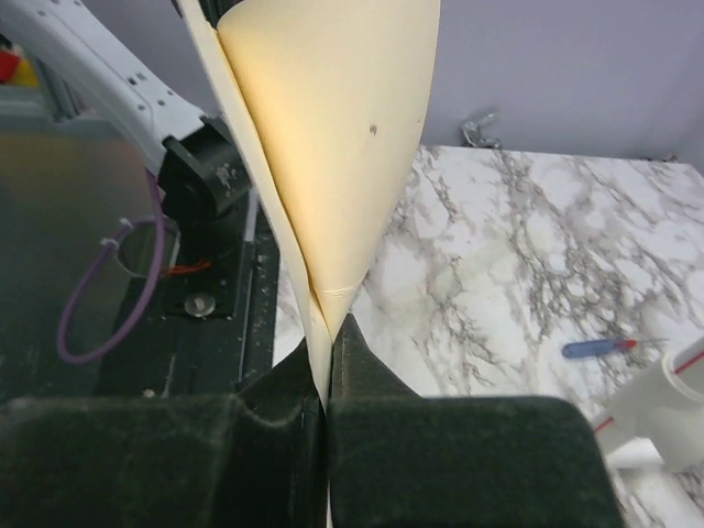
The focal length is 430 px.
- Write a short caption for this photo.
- A gripper pinches a curled cream sheet above a marbled tabletop.
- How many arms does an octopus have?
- Eight
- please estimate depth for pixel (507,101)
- 70.1cm
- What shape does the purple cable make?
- A curved loop
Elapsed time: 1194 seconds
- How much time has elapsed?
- 1194 seconds
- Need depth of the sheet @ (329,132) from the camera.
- 8.9cm
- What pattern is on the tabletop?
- It has a white marble pattern with grey-brown veins.
